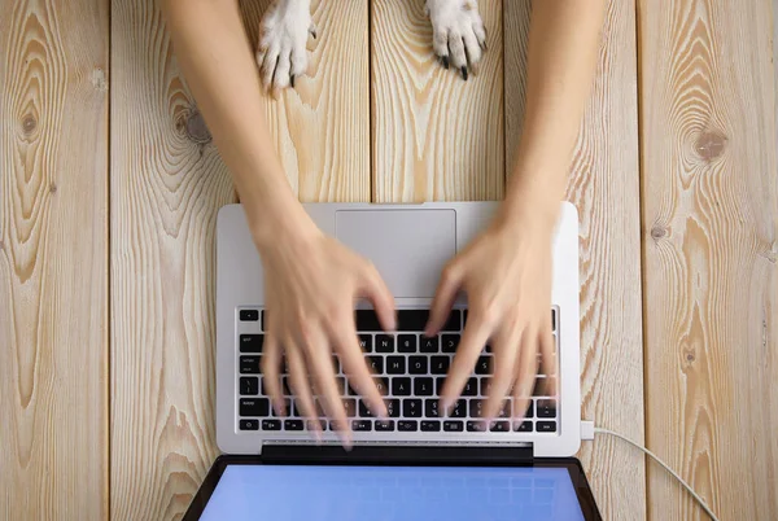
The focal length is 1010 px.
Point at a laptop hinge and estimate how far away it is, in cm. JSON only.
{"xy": [394, 455], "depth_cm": 87.5}
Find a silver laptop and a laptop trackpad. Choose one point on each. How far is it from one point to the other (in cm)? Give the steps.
Silver laptop: at (401, 350), depth ≈ 87.6 cm
Laptop trackpad: at (402, 245), depth ≈ 88.6 cm
Difference in the image plane ≈ 9.1 cm
Depth difference = 88.6 − 87.6 = 1.0 cm
Straight-line distance = √(difference in the image plane² + depth difference²) = √(9.1² + 1.0²) = 9.2 cm
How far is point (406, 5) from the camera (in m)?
0.94
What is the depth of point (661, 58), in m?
0.93
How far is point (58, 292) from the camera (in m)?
0.93
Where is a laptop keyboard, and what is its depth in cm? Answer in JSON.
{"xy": [397, 381], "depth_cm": 87.7}
